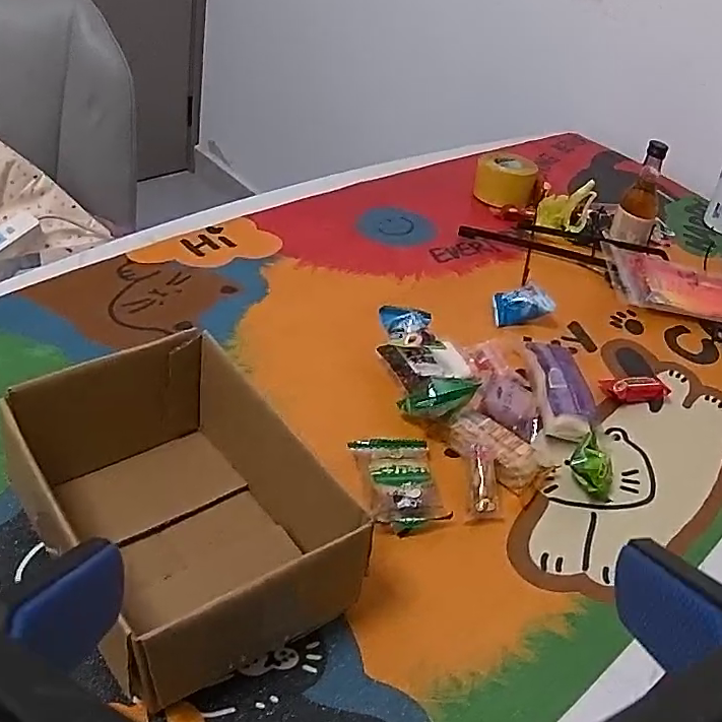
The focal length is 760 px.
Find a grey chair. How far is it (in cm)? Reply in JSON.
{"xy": [4, 93], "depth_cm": 112.8}
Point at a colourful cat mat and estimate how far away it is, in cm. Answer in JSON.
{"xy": [278, 317], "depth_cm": 72.8}
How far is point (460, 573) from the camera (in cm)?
52.6
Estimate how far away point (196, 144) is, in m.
2.455
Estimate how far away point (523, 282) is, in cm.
83.7
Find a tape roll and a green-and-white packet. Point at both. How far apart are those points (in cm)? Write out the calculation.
Tape roll: at (507, 180), depth ~ 94.7 cm
Green-and-white packet: at (402, 484), depth ~ 55.6 cm
Difference in the image plane ~ 36.2 cm
Depth difference = 94.7 - 55.6 = 39.1 cm
Straight-line distance = sqrt(difference in the image plane**2 + depth difference**2) = sqrt(36.2**2 + 39.1**2) = 53.3 cm
